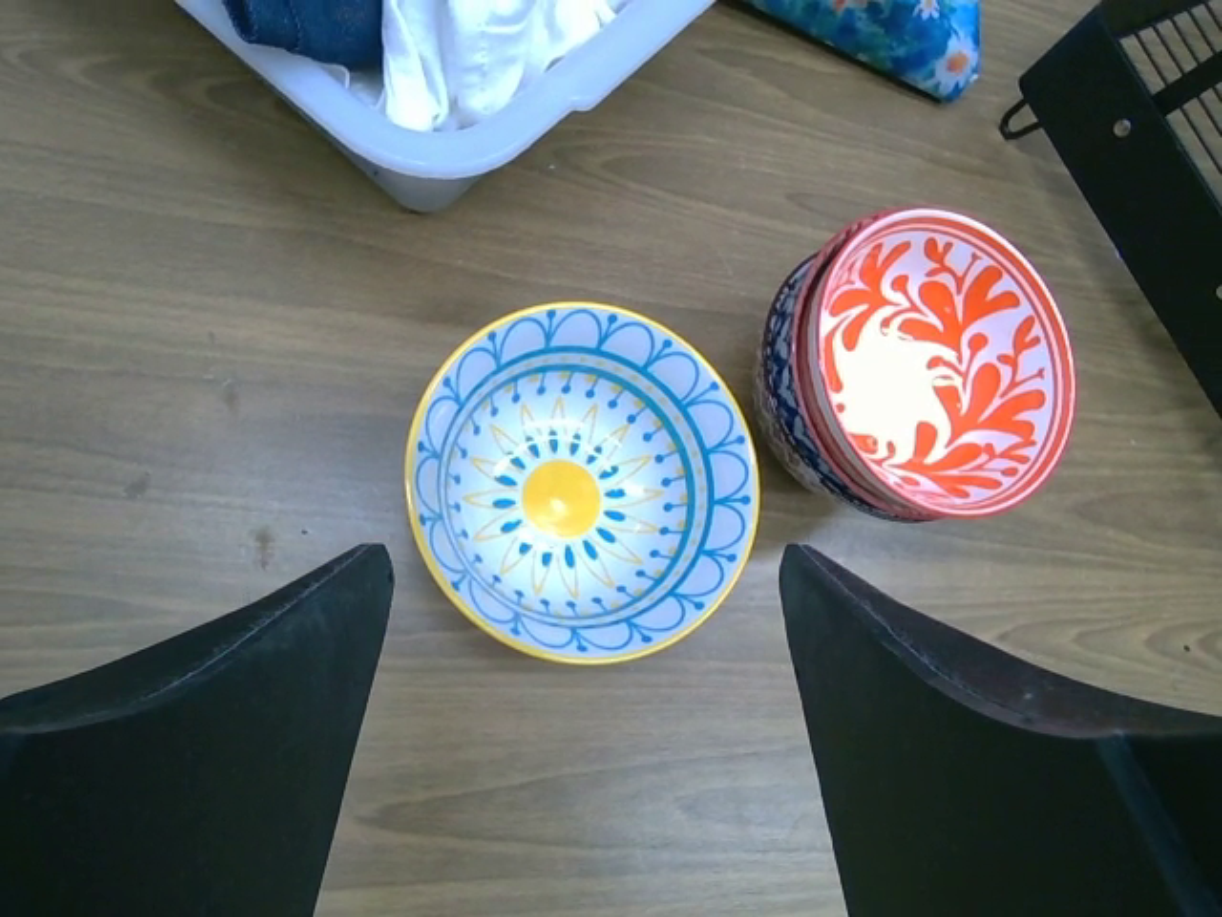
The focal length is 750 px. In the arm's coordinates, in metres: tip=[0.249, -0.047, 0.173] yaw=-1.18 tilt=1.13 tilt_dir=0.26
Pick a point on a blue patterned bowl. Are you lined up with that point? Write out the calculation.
Blue patterned bowl: pixel (583, 478)
Where the gripper would land if it went straight down: (513, 598)
Offset right in the picture ≈ 0.030 m
Offset up in the picture ≈ 0.048 m
Picture right, in the arm's axes = (cos(yaw), sin(yaw)) = (cos(-1.18), sin(-1.18)) = (0.381, -0.925)
Picture up, in the arm's axes = (-sin(yaw), cos(yaw)) = (0.925, 0.381)
Move = offset right × picture right + offset up × picture up = 0.030 × (0.381, -0.925) + 0.048 × (0.925, 0.381) = (0.056, -0.009) m
Goal = tip + move = (0.249, -0.047) + (0.056, -0.009) = (0.305, -0.056) m
Length of the move = √(0.056² + (-0.009)²) = 0.057 m
Lined up (within 0.02 m)? 0.057 ≥ 0.02, so no
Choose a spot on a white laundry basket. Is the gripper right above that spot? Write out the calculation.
White laundry basket: pixel (422, 170)
Where the gripper would land if it went straight down: (513, 598)
Offset right in the picture ≈ -0.037 m
Offset up in the picture ≈ 0.118 m
Picture right, in the arm's axes = (cos(yaw), sin(yaw)) = (cos(-1.18), sin(-1.18)) = (0.381, -0.925)
Picture up, in the arm's axes = (-sin(yaw), cos(yaw)) = (0.925, 0.381)
Move = offset right × picture right + offset up × picture up = -0.037 × (0.381, -0.925) + 0.118 × (0.925, 0.381) = (0.095, 0.079) m
Goal = tip + move = (0.249, -0.047) + (0.095, 0.079) = (0.344, 0.032) m
Length of the move = √(0.095² + 0.079²) = 0.124 m
Lined up (within 0.02 m)? 0.124 ≥ 0.02, so no
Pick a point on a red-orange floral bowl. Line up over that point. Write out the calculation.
Red-orange floral bowl: pixel (944, 386)
Where the gripper would land if it went straight down: (513, 598)
Offset right in the picture ≈ 0.179 m
Offset up in the picture ≈ 0.090 m
Picture right, in the arm's axes = (cos(yaw), sin(yaw)) = (cos(-1.18), sin(-1.18)) = (0.381, -0.925)
Picture up, in the arm's axes = (-sin(yaw), cos(yaw)) = (0.925, 0.381)
Move = offset right × picture right + offset up × picture up = 0.179 × (0.381, -0.925) + 0.090 × (0.925, 0.381) = (0.151, -0.131) m
Goal = tip + move = (0.249, -0.047) + (0.151, -0.131) = (0.400, -0.178) m
Length of the move = √(0.151² + (-0.131)²) = 0.200 m
Already lined up (within 0.02 m)? 0.200 ≥ 0.02, so no
